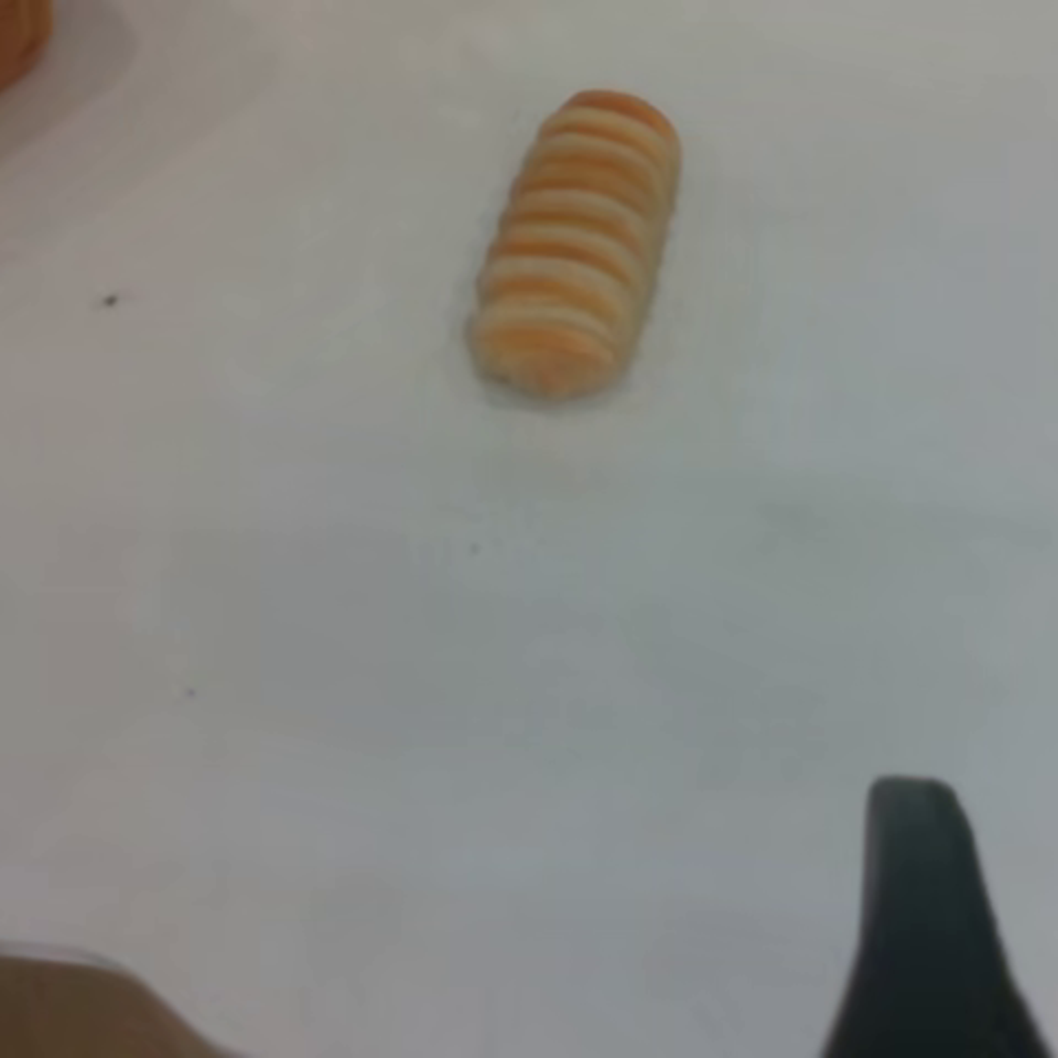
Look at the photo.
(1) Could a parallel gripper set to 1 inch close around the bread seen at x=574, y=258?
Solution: no
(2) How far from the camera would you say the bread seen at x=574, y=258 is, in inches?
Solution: About 19.4 inches from the camera.
